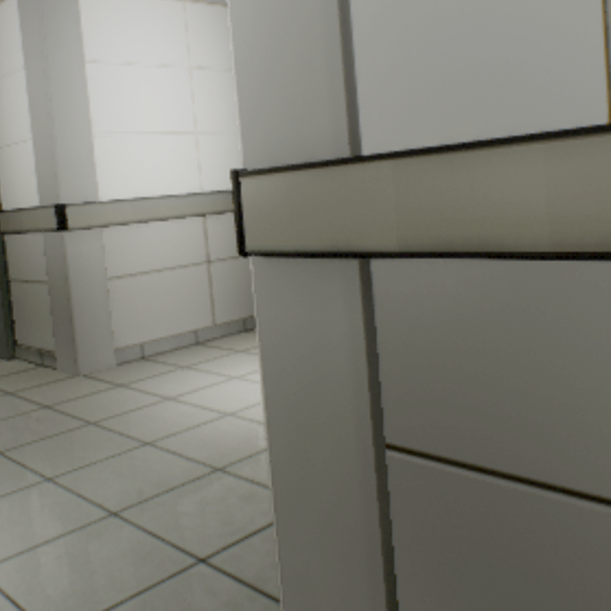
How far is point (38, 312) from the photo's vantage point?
487 cm

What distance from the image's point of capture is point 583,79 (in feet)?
3.32

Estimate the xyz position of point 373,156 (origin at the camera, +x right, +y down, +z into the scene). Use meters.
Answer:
(0.11, -0.26, 1.20)

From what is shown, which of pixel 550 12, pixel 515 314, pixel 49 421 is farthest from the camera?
pixel 49 421

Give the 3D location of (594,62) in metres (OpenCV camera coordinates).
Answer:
(0.39, -0.34, 1.00)

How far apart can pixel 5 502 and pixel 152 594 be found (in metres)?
0.97

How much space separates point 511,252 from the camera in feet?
3.53

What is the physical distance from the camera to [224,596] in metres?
2.01

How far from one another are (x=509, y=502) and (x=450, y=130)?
2.00 feet

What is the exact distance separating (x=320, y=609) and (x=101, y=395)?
283 centimetres

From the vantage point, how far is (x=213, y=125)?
532cm

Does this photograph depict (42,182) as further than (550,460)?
Yes

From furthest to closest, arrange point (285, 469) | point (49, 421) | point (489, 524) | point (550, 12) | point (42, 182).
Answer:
point (42, 182) > point (49, 421) > point (285, 469) > point (489, 524) > point (550, 12)

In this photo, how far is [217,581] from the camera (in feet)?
6.83

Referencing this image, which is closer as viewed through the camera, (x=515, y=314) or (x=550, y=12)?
(x=550, y=12)

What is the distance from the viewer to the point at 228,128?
214 inches

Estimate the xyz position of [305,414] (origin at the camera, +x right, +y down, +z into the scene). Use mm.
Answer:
(-10, 215, 1457)

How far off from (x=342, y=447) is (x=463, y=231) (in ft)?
1.68

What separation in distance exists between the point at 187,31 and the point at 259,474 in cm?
361

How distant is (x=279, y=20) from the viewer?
4.31 feet

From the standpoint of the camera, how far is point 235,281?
5.58 m

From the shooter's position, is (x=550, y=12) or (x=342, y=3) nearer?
(x=550, y=12)

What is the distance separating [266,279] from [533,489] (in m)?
0.62
